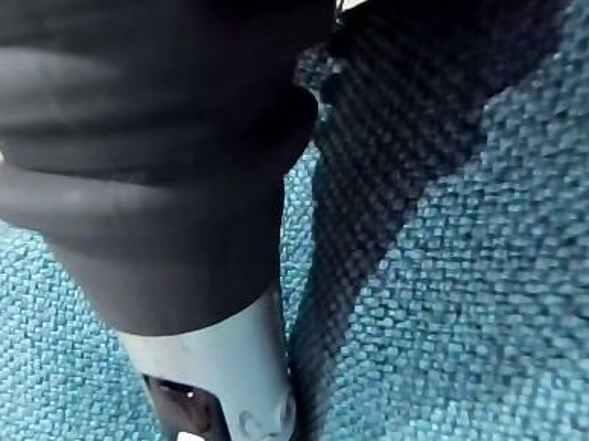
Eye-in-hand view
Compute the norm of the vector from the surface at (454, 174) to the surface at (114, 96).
Around 0.048 meters, point to point.
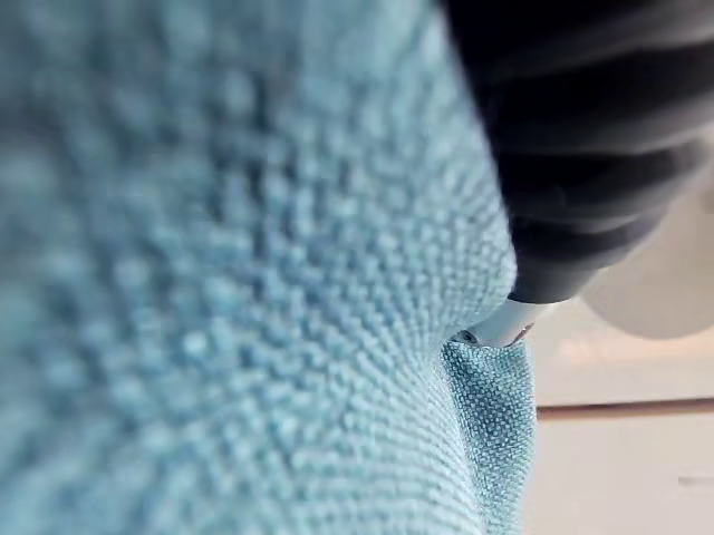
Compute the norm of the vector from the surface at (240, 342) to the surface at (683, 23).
Around 0.079 meters, point to point.
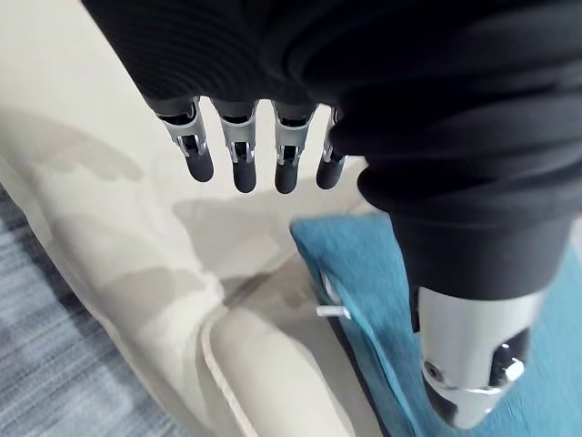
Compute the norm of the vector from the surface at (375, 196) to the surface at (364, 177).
Around 0.006 meters, point to point.
